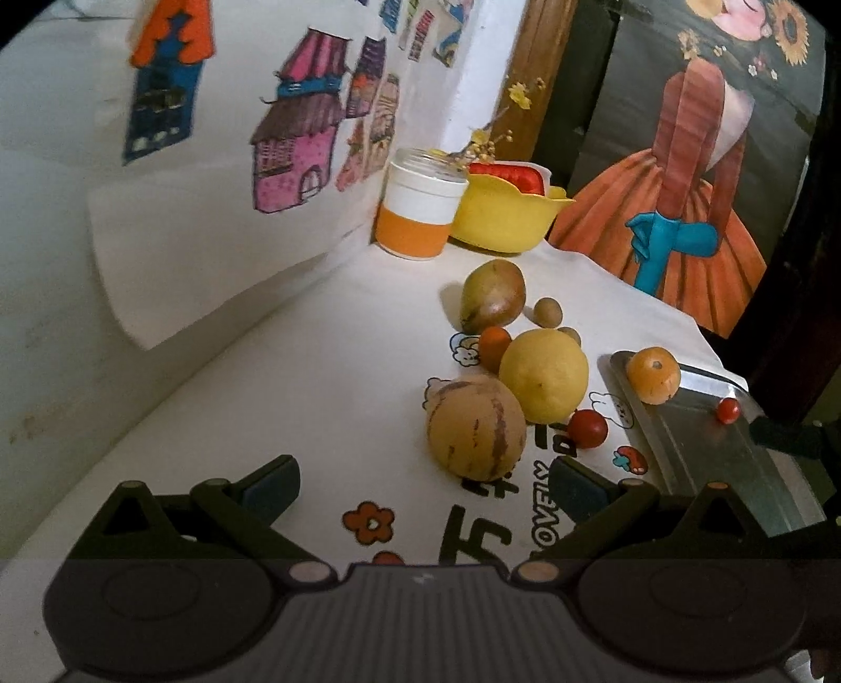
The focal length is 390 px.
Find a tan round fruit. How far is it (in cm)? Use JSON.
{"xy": [474, 418], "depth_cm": 16.8}
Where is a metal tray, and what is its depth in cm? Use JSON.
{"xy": [696, 449], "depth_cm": 25.0}
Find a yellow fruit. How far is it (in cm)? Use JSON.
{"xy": [544, 368], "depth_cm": 20.4}
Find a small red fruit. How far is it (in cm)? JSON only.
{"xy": [588, 427], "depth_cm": 21.7}
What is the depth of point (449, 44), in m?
0.371
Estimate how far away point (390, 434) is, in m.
0.197
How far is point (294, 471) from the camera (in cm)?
13.6
